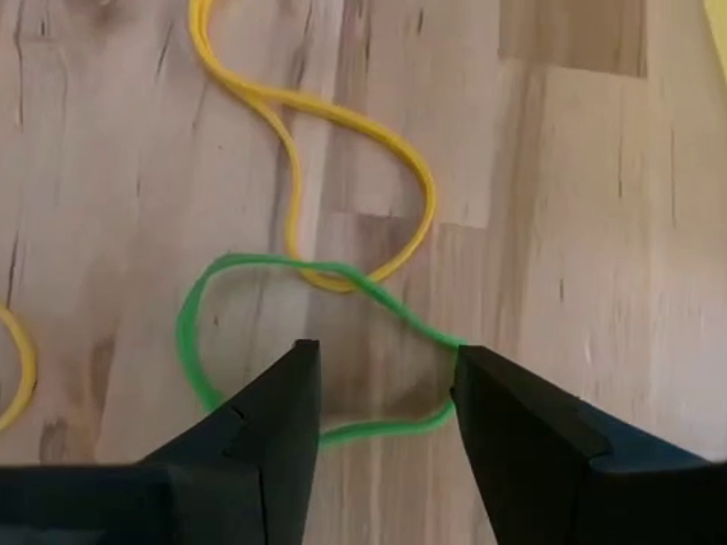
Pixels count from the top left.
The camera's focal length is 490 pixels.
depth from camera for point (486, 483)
~8.7 centimetres
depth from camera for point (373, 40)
~13.3 centimetres
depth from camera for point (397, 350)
~12.0 centimetres
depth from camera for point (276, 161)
~12.5 centimetres
